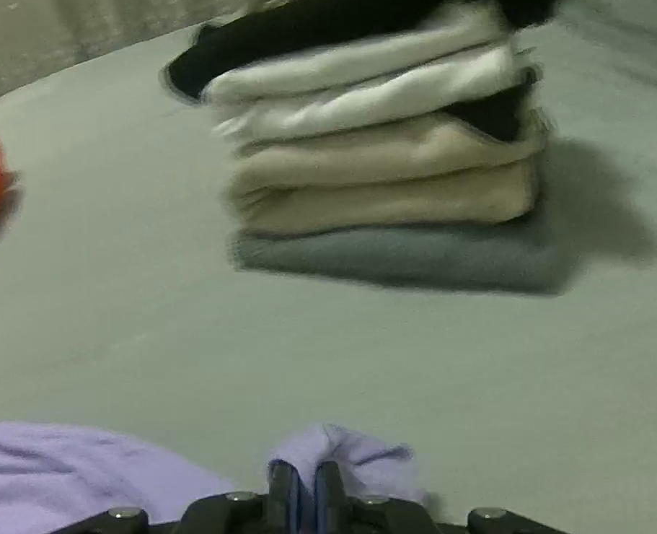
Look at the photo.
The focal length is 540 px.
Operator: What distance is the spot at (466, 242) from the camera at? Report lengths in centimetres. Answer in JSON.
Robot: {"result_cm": 27.6}
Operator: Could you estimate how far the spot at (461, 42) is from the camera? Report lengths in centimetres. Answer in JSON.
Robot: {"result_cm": 23.5}
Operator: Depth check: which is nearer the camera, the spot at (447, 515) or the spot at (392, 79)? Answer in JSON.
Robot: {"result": "spot at (447, 515)"}
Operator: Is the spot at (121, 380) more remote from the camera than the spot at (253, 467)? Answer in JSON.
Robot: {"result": true}
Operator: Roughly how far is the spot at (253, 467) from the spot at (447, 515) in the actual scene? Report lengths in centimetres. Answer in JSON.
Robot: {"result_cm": 8.6}
